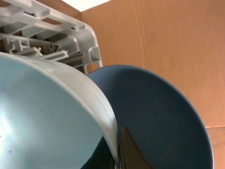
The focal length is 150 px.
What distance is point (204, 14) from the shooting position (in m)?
0.367

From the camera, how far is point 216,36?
0.364 metres

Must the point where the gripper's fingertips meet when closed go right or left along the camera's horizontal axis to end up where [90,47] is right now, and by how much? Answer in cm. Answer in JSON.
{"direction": "left", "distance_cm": 4.6}

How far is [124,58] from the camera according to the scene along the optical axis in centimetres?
45.2

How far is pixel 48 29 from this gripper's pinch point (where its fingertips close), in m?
0.221

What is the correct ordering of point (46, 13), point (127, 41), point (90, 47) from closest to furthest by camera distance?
point (46, 13)
point (90, 47)
point (127, 41)

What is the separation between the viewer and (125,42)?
444 millimetres

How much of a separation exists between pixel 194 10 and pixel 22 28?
0.382 m

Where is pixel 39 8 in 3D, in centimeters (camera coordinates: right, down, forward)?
(-9.2, -9.6, 19.0)

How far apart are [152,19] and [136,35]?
0.195 ft

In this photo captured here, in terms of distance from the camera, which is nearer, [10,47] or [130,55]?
[10,47]

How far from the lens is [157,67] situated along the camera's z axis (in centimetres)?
42.2

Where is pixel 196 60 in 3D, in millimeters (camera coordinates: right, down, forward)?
(215, -61, 385)

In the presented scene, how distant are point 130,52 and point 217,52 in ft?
0.719

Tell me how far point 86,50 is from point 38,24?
0.117 m

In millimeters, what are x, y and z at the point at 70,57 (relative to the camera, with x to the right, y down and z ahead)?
(-94, -61, 337)

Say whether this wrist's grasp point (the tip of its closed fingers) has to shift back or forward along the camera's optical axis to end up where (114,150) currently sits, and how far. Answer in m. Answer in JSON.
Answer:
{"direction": "back", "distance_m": 0.028}

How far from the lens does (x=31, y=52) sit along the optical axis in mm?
222

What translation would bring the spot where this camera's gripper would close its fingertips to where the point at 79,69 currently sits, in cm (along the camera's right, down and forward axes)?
(-7.3, -6.8, 24.1)

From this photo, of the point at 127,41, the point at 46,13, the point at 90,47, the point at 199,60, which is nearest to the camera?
the point at 46,13

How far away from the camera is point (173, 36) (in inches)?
15.60

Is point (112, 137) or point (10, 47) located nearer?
point (112, 137)

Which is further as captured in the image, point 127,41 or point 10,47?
point 127,41

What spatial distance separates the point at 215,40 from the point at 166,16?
13.2 cm

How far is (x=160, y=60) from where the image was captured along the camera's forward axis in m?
0.415

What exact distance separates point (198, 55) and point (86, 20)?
1.119 ft

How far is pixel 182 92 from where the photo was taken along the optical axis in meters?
0.407
